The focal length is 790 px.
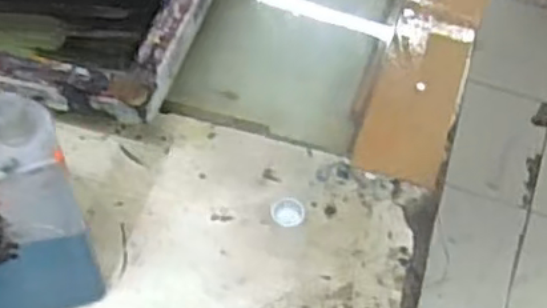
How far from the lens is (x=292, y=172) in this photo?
2.298 ft

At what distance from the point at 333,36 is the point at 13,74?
1.013 feet

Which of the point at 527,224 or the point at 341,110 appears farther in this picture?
the point at 527,224

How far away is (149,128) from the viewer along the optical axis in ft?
2.361

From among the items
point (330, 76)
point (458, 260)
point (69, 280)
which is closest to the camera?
point (69, 280)

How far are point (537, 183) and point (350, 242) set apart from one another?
1.041m

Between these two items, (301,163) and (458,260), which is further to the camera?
(458,260)

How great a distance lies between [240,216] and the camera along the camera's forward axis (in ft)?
2.213

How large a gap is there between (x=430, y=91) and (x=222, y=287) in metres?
0.277

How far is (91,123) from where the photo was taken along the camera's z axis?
72.4 centimetres

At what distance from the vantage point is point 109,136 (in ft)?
2.353

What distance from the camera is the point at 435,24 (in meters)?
0.791

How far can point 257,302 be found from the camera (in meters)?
0.628

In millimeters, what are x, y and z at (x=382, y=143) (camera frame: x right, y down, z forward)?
(100, -10, 725)

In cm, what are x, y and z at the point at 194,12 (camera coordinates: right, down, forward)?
(-7.1, -12.8, 71.2)

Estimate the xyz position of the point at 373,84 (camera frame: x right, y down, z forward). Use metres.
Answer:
(0.095, -0.066, 0.761)

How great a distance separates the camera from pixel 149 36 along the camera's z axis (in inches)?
26.77

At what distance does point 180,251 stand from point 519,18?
4.483ft

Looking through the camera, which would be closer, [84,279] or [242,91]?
[84,279]

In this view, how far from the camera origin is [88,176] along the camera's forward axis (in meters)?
0.687

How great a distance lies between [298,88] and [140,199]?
0.191 meters

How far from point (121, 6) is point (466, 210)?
3.318 ft

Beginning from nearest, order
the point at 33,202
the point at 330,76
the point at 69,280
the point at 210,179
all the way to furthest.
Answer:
the point at 33,202 < the point at 69,280 < the point at 210,179 < the point at 330,76
